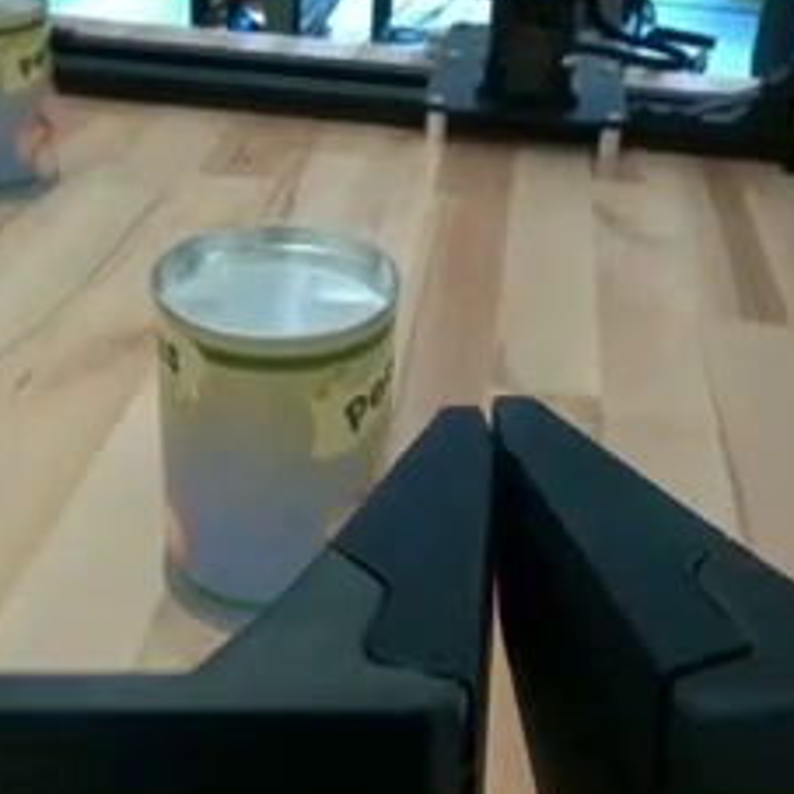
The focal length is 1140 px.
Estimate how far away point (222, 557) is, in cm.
31.5
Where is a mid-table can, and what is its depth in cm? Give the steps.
Position in the image: (278, 295)
Opposite edges: (164, 425), (391, 415)
Size in the image = √((391 - 164)² + (425 - 415)²) = 227 px
Physical size ≈ 6.1 cm
Distance from the camera = focal length · physical size / size in the image = 1140 · 6.1 / 227 = 30.6 cm
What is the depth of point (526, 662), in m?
0.09
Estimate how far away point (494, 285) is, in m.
0.53
